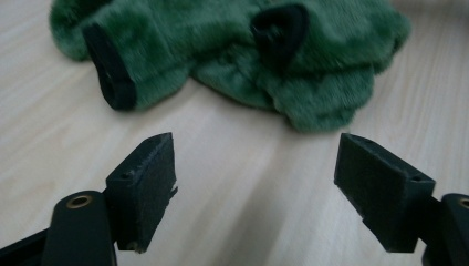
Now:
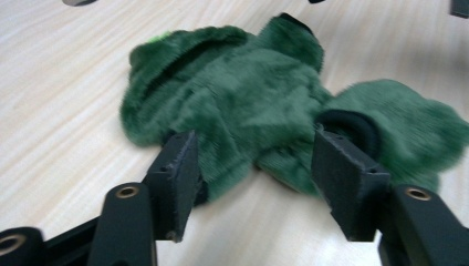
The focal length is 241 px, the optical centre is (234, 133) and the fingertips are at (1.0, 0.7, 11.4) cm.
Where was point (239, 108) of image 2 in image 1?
[173, 9]
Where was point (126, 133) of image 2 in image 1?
[57, 44]
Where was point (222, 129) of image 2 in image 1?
[153, 28]
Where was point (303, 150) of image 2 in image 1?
[241, 54]
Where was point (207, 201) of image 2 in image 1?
[136, 104]
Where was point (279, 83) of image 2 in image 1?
out of view
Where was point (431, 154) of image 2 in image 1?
[358, 37]
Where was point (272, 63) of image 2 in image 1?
out of view
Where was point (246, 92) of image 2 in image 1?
out of view
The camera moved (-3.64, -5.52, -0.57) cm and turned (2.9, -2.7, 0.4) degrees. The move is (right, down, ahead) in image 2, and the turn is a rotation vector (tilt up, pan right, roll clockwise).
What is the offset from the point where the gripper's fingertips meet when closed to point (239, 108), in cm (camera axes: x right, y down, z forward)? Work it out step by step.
Match in image 1: (173, 9)
Lens distortion: small
Corrected for the turn = (173, 9) rotated by (-2.9, 2.7, -0.4) degrees = (185, 26)
Disparity in y = 26 - 108 = -82 px
Pixels from centre = 26 - 133 = -107 px
Depth = (focal length * move down - pixels from centre * move ahead) / disparity = (241 * (-5.52) - (-107) * (-0.57)) / (-82) = (-1330.32 - 60.99) / (-82) = -1391.31 / (-82) = 17.0 cm
Right of the camera = (x - centre x) * depth / focal length = (239 - 234) * 17.0 / 241 = 0.4 cm
Down from the camera = (y - centre y) * depth / focal length = (108 - 133) * 17.0 / 241 = -1.8 cm
Offset = (right, down, depth) - fingertips = (0.4, -1.8, 17.0) - (1.0, 0.7, 11.4) = (-0.6, -2.5, 5.6) cm
Between the fingers? no
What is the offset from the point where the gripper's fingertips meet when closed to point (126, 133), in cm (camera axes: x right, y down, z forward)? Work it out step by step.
Match in image 1: (57, 44)
Lens distortion: small
Corrected for the turn = (57, 44) rotated by (-2.9, 2.7, -0.4) degrees = (76, 61)
Disparity in y = 61 - 133 = -72 px
Pixels from centre = 61 - 133 = -72 px
Depth = (focal length * move down - pixels from centre * move ahead) / disparity = (241 * (-5.52) - (-72) * (-0.57)) / (-72) = (-1330.32 - 41.04) / (-72) = -1371.36 / (-72) = 19.0 cm
Right of the camera = (x - centre x) * depth / focal length = (126 - 234) * 19.0 / 241 = -8.5 cm
Down from the camera = (y - centre y) * depth / focal length = (133 - 133) * 19.0 / 241 = 0.0 cm
Offset = (right, down, depth) - fingertips = (-8.5, 0.0, 19.0) - (1.0, 0.7, 11.4) = (-9.5, -0.7, 7.6) cm
Between the fingers? no
